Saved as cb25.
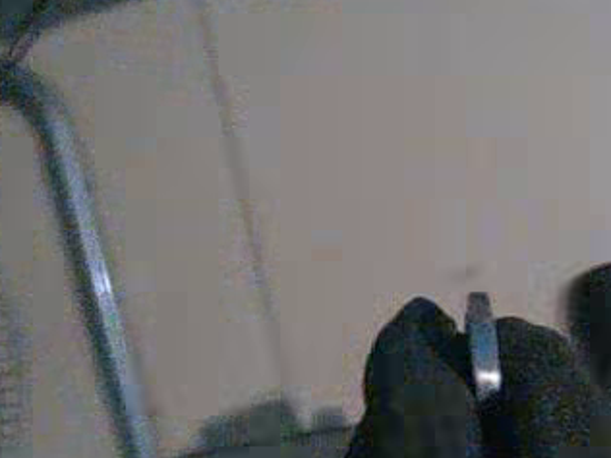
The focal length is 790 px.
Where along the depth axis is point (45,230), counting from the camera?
About 26.6 inches from the camera.

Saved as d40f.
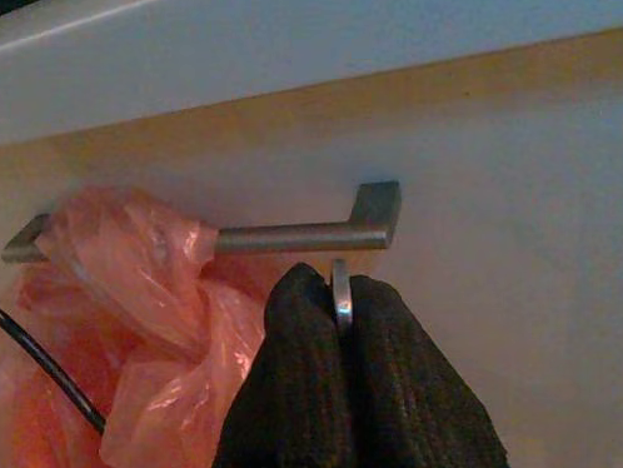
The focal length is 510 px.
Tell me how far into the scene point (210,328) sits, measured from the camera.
7.9 inches, roughly.

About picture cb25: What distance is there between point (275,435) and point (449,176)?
10.0 inches

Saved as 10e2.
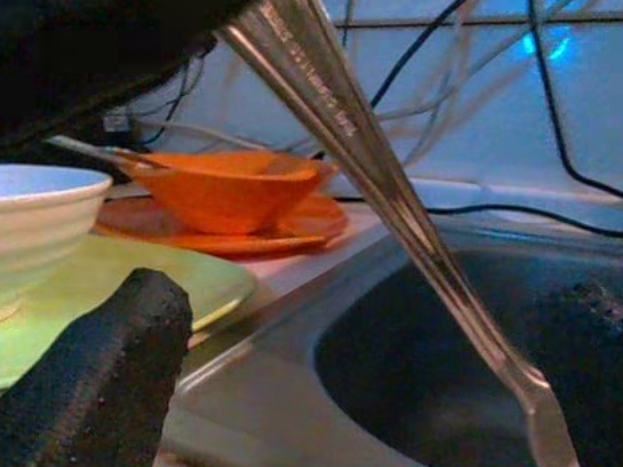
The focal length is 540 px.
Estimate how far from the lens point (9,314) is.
About 9.7 inches.

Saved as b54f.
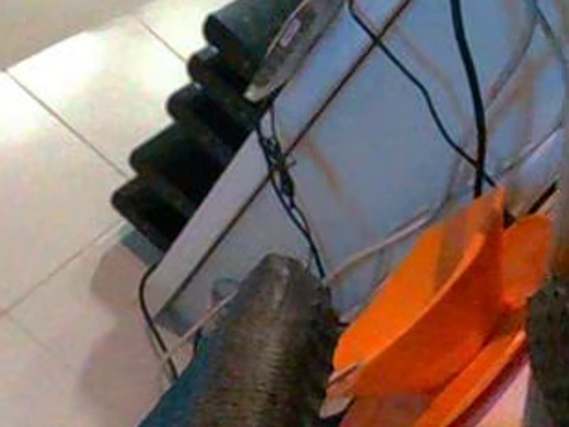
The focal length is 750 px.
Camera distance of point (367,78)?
Roughly 24.9 inches.

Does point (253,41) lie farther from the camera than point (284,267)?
yes

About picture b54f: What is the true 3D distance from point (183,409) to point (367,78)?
They're about 23.0 inches apart.

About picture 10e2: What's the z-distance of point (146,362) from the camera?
I'd estimate 3.1 inches.

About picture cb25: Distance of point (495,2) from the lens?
About 23.1 inches.

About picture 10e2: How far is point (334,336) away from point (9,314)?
Looks like 6.4 inches.

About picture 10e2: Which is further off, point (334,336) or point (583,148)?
Point (583,148) lies farther out.

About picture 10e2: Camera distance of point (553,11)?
The depth is 18.2 inches.

